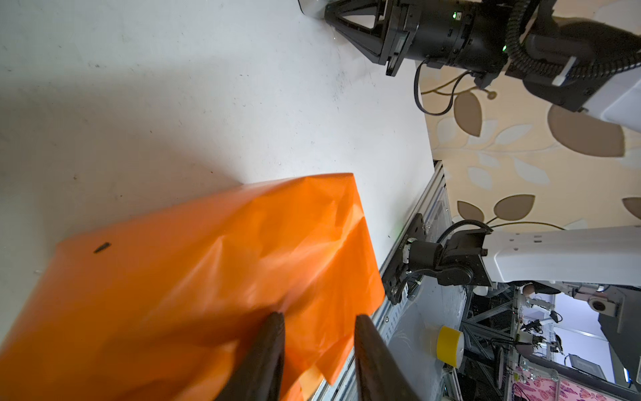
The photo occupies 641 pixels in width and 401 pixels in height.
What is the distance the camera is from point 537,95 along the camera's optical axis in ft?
0.791

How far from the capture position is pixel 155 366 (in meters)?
0.070

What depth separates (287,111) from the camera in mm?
252

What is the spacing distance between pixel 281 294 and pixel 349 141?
0.273 meters

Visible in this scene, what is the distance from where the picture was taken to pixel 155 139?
0.166 meters

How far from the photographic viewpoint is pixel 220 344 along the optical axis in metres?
0.081

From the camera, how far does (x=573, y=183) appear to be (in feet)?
1.640

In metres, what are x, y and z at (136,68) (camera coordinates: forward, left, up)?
(0.157, 0.131, 0.088)

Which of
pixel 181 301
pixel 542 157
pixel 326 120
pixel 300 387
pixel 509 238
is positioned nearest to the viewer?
pixel 181 301

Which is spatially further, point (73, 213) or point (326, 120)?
point (326, 120)

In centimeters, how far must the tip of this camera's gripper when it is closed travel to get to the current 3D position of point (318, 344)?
1.7

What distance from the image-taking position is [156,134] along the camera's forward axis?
0.167 metres

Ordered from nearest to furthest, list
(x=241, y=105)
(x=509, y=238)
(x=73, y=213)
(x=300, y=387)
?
1. (x=300, y=387)
2. (x=73, y=213)
3. (x=241, y=105)
4. (x=509, y=238)

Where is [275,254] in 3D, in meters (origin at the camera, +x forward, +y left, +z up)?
(0.091, 0.018, -0.021)

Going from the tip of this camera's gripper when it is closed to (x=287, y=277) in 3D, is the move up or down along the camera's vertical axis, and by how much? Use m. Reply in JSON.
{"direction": "up", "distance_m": 0.020}

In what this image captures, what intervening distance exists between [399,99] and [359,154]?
18.2cm

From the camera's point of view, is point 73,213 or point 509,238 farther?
point 509,238

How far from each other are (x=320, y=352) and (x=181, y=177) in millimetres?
158

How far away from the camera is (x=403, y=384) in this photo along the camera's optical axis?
61 mm

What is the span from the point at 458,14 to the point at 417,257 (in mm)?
355

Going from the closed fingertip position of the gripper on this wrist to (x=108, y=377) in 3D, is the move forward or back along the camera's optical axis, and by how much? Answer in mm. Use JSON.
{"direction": "back", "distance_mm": 29}

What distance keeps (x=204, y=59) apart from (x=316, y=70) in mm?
139

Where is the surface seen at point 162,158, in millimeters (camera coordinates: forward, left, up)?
(170, 121, 30)

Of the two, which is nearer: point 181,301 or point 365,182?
point 181,301

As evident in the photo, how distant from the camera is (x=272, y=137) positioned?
0.782 feet

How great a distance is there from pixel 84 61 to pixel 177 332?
0.566ft

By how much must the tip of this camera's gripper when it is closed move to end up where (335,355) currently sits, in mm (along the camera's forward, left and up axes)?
(13, -8, -19)
